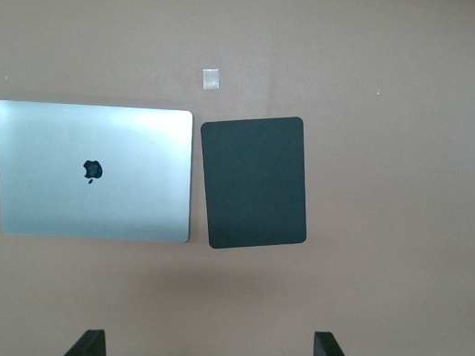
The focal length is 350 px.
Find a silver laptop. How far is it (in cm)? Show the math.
Location: (88, 170)
Opposite edges: (88, 236), (95, 105)
Span in pixels = sqrt((95 - 88)^2 + (236 - 105)^2) = 131 px
Actual span: about 20.9 cm
Depth = focal length * actual span / span in pixels = 350 * 20.9 / 131 = 55.8 cm
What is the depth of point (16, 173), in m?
0.556
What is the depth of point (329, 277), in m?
0.607
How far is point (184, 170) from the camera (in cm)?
56.2
